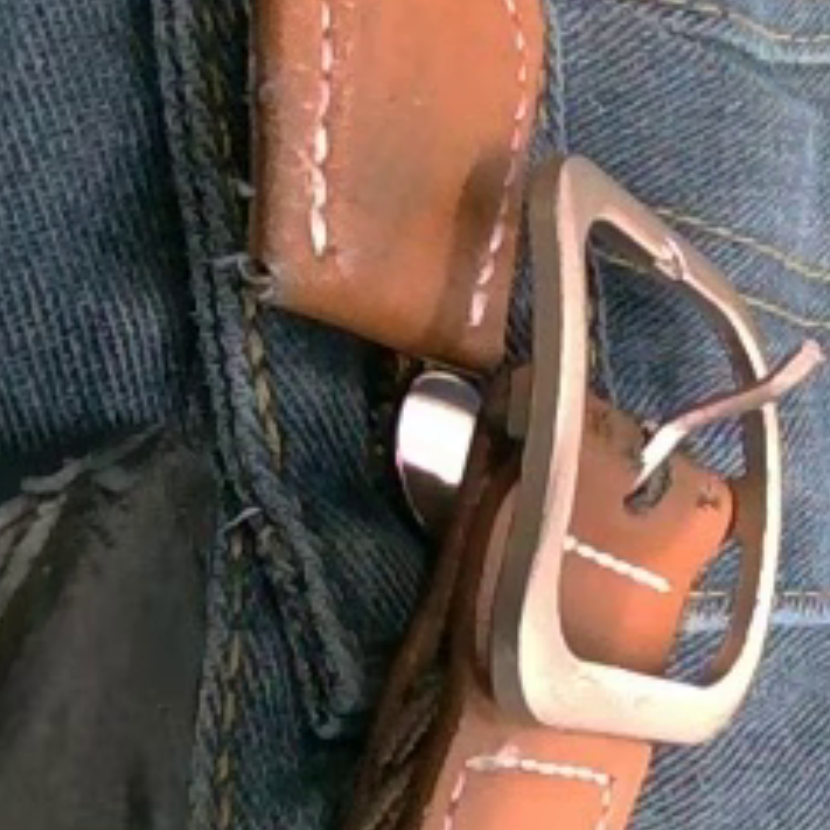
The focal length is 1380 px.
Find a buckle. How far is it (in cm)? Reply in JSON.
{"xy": [544, 681], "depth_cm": 10.1}
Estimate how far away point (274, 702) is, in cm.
10.6
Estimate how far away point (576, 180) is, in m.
0.112
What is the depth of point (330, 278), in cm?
9.9
